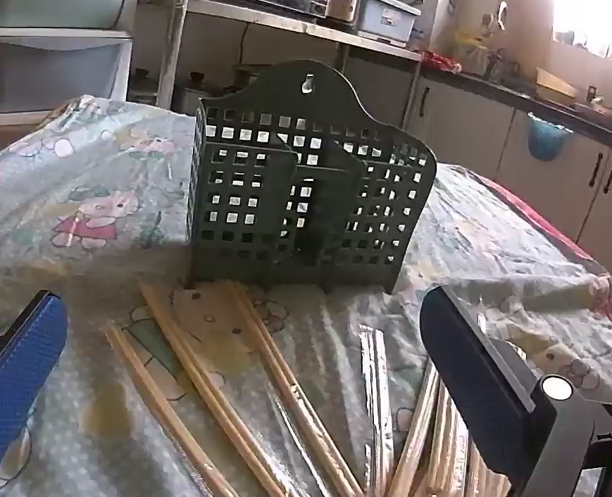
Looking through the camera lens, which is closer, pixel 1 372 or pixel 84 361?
pixel 1 372

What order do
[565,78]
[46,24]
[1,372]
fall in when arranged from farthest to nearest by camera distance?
1. [565,78]
2. [46,24]
3. [1,372]

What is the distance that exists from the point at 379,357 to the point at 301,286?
0.283ft

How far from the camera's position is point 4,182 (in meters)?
0.337

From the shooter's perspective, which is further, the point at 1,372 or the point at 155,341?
the point at 155,341

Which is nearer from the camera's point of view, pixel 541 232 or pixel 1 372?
pixel 1 372

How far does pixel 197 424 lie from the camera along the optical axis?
7.76 inches

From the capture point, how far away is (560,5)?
64.57 inches

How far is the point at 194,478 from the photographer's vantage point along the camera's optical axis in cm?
16.7

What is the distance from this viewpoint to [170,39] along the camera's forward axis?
0.736 m

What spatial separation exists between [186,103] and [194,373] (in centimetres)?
103.3

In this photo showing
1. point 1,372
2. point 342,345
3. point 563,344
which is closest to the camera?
point 1,372

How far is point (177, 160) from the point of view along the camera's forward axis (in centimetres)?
50.3

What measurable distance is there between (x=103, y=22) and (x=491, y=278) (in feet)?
2.506

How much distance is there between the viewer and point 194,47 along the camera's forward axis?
3.883 feet

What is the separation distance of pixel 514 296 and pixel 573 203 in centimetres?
127.6

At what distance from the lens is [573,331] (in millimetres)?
358

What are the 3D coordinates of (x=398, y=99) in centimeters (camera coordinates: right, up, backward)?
(39.0, 59.0, -167.6)

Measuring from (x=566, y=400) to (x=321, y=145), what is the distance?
0.307m

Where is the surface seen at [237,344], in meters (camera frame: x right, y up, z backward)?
(-0.040, -0.059, -0.258)

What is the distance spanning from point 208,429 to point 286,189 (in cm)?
16.0

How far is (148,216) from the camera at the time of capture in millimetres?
367

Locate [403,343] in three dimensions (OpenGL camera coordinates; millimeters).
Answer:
(69, -67, -295)
